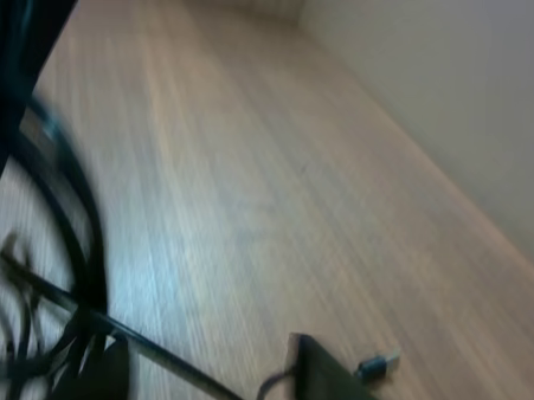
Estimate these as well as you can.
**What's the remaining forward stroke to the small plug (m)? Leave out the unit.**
0.114

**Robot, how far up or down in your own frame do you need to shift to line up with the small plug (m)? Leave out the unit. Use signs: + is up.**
-0.125

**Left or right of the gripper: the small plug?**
right

